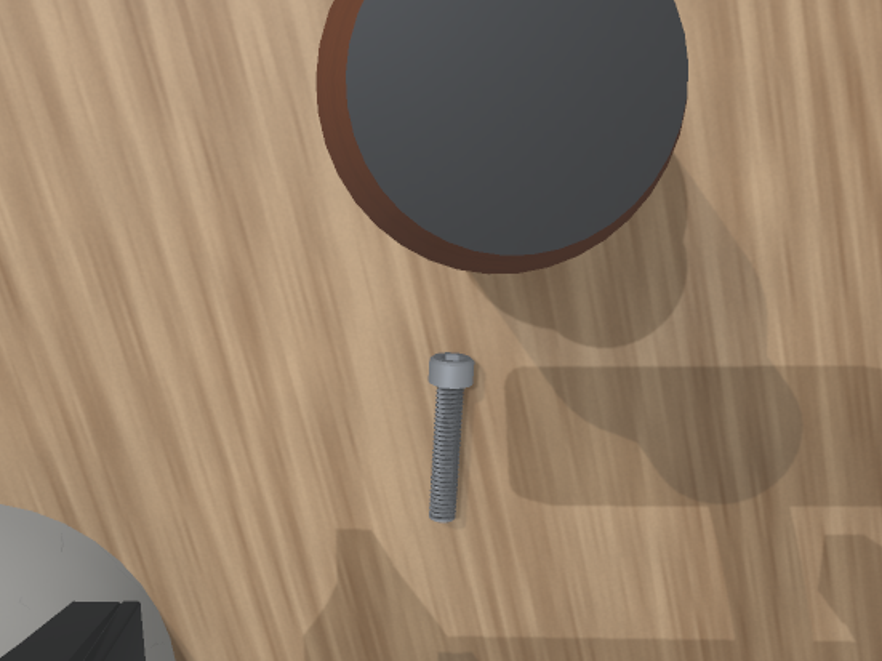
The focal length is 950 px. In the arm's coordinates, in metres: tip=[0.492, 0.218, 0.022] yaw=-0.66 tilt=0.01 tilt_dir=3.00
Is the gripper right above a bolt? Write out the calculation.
Bolt: at (447, 429)
Spot straight below the gripper: (499, 413)
Gap right in the picture: about -0.011 m
Gap up in the picture: about -0.001 m
Picture right, in the arm's axes = (cos(yaw), sin(yaw)) = (cos(-0.66), sin(-0.66)) = (0.790, -0.613)
Picture up, in the arm's axes = (-sin(yaw), cos(yaw)) = (0.613, 0.790)
Move = gap right * picture right + gap up * picture up = -0.011 * (0.790, -0.613) + (-0.001) * (0.613, 0.790) = (-0.009, 0.006) m
New position = tip + move = (0.492, 0.218) + (-0.009, 0.006) = (0.483, 0.224) m
Length of the move = sqrt((-0.009)^2 + 0.006^2) = 0.011 m
Lined up (within 0.02 m)? 0.011 < 0.02, so yes
